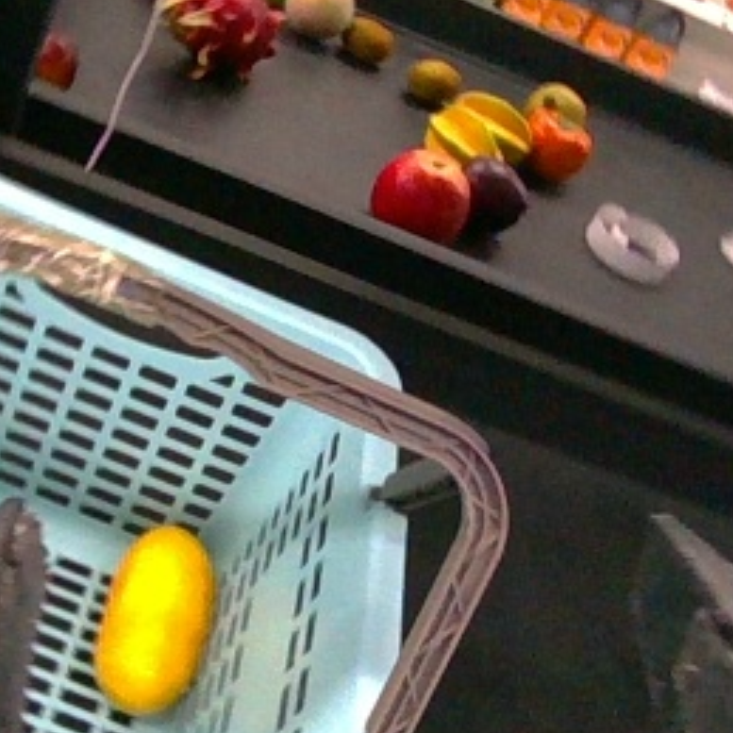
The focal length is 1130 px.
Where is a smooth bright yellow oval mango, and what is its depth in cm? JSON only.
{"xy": [154, 615], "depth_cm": 59.4}
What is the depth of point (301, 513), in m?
0.590
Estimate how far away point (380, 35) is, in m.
1.454
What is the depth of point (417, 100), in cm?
141.8
